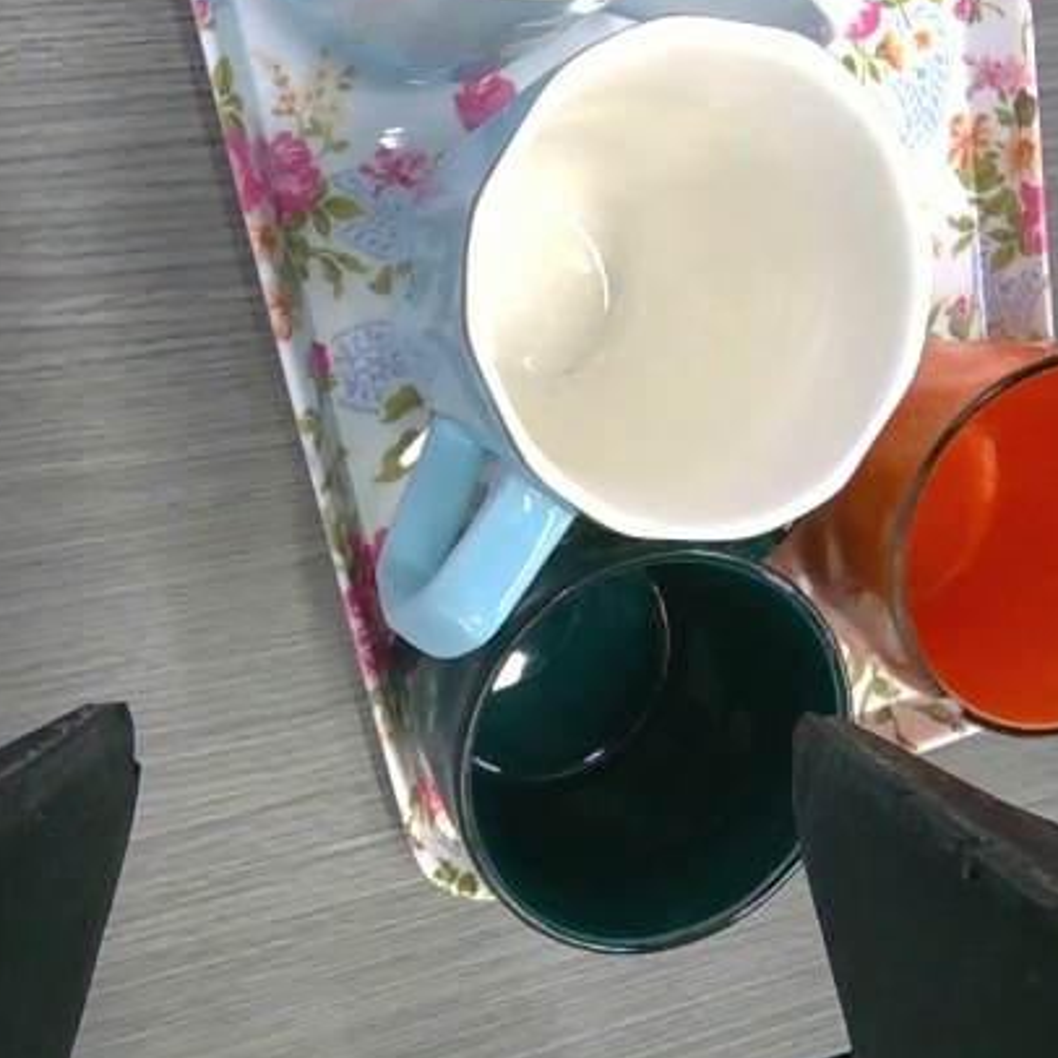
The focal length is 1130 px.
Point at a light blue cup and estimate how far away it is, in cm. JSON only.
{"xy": [660, 314], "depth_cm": 25.5}
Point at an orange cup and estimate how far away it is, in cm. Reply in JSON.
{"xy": [1012, 553], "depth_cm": 28.8}
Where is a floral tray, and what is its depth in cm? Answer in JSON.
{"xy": [337, 136], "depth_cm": 26.8}
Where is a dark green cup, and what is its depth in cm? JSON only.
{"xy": [605, 728], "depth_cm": 31.5}
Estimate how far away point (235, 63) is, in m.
0.253
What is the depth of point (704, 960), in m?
0.356
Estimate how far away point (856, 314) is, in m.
0.198
